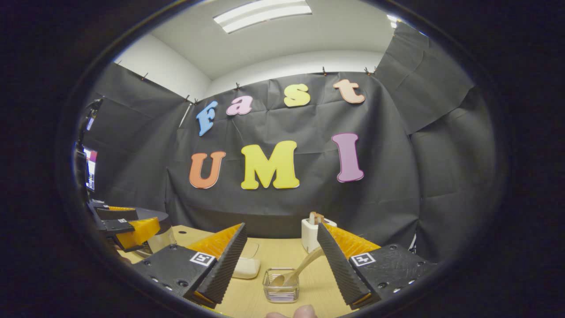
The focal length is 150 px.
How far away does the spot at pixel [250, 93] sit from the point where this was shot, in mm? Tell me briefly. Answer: The spot at pixel [250, 93] has a depth from the camera of 1088 millimetres.
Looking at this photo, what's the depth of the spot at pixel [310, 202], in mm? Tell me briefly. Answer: In this image, the depth of the spot at pixel [310, 202] is roughly 720 millimetres.
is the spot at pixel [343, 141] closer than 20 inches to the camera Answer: no
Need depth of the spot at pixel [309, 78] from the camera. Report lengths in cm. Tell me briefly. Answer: In camera coordinates, the spot at pixel [309, 78] has a depth of 101.9 centimetres.
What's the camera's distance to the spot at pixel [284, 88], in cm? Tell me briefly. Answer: The distance from the camera to the spot at pixel [284, 88] is 102.8 centimetres.
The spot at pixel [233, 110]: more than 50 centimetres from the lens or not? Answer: yes
